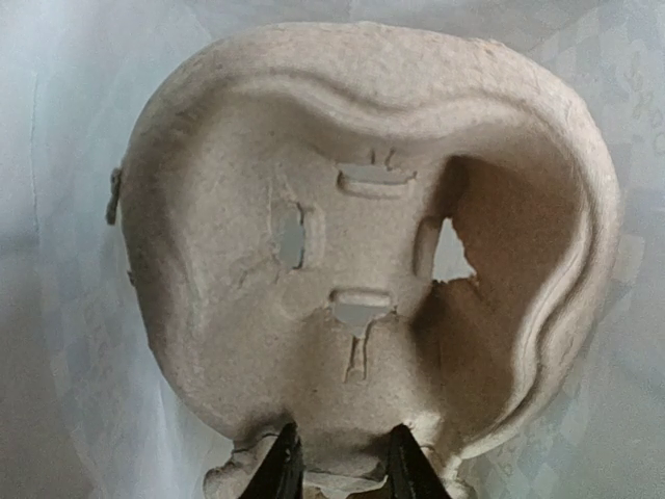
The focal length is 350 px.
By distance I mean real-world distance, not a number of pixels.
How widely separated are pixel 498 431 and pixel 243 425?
0.072 meters

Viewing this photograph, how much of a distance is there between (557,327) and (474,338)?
0.081 ft

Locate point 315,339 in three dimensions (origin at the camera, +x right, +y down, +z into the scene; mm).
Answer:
(-8, 24, 104)

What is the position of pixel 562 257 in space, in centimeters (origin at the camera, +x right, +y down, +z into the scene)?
(4.7, -0.1, 6.5)

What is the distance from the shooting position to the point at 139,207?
61 mm

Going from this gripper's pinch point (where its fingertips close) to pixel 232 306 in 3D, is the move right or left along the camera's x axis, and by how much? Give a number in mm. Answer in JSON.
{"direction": "left", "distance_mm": 29}

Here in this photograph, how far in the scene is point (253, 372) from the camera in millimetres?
93

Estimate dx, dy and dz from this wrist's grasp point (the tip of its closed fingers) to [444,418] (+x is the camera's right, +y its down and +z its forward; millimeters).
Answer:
(30, -5, 2)

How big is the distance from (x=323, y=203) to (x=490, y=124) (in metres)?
0.047

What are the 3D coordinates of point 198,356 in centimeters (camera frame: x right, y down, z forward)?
(-3.5, 2.3, 7.9)

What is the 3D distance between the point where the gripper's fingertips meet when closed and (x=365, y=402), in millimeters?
13

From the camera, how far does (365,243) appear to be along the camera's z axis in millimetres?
96

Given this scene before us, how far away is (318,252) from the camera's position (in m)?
0.096

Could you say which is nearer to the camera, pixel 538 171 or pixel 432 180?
pixel 538 171

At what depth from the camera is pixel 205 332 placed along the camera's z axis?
7.8 cm

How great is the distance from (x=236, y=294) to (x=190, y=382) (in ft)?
0.084

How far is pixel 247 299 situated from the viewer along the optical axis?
0.091 metres

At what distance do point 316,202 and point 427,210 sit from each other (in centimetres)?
3.0

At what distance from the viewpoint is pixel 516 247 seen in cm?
7.7

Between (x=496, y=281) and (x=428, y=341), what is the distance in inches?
1.25

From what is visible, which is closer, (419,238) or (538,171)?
(538,171)

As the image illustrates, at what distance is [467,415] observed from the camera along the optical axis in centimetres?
9.0

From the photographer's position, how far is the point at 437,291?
0.347 feet
